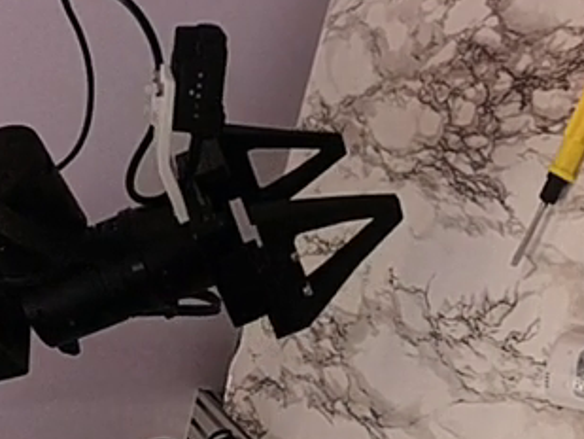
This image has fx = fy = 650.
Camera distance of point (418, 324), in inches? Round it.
~20 in
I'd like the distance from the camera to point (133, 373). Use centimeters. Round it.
~79 cm
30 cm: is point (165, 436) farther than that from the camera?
Yes
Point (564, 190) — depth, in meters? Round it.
~0.41 m
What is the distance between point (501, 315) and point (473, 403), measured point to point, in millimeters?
~66 mm
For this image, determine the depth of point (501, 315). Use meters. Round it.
~0.43 m
